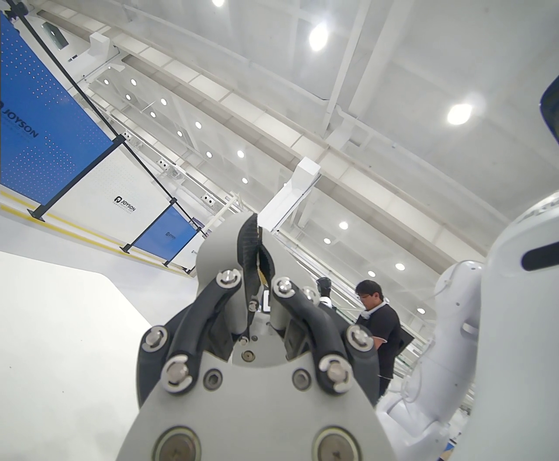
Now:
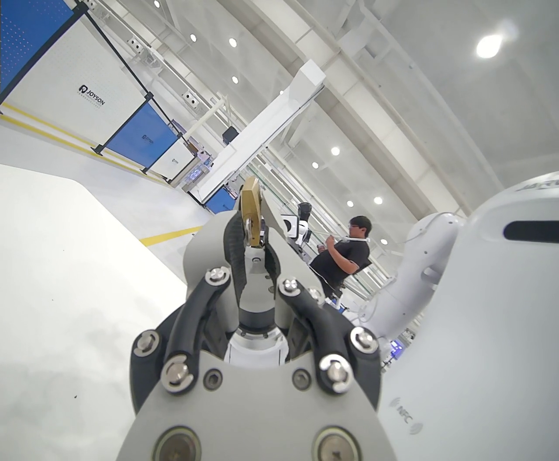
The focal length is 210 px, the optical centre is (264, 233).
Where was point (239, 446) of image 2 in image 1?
on the gripper
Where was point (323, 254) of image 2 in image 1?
hidden
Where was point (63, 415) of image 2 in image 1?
out of view
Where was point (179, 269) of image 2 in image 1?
hidden
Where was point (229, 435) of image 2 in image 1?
on the gripper
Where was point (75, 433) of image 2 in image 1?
out of view
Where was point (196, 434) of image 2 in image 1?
on the gripper
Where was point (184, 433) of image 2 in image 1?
on the gripper
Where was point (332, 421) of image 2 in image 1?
on the gripper
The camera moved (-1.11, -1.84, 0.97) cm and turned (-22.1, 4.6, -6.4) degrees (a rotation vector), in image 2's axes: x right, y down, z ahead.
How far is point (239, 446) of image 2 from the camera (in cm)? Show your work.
In image 1: it moves with the camera, so can't triangulate
Depth by eye ≈ 5.6 cm
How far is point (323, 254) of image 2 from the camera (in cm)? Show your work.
In image 1: hidden, so can't triangulate
Depth by eye ≈ 206.0 cm
